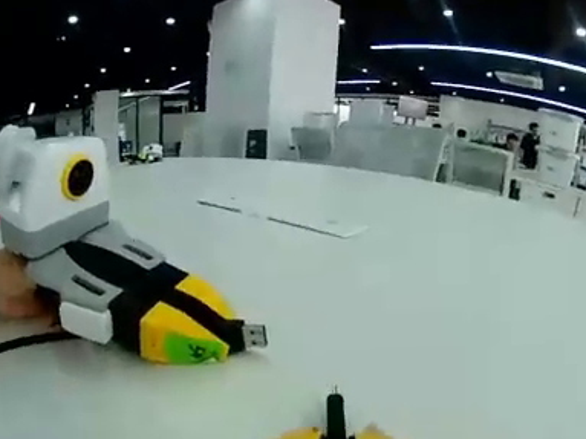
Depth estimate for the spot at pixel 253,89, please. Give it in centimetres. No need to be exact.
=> about 307 centimetres
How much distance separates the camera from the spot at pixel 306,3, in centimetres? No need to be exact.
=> about 296 centimetres
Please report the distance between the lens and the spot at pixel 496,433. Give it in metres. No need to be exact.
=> about 0.10 metres
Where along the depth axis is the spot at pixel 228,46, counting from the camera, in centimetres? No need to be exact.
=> about 318 centimetres
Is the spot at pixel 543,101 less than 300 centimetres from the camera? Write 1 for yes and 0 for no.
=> 0
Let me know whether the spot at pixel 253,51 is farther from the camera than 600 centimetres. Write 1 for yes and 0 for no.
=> 0
